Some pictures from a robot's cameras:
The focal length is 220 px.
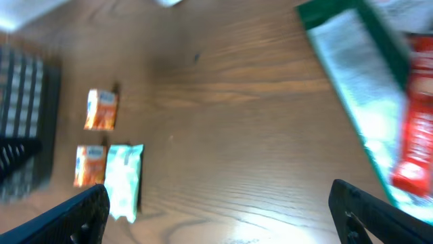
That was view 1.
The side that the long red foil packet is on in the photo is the right.
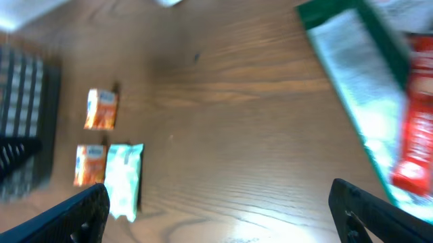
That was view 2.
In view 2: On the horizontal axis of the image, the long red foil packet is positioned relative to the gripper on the right.
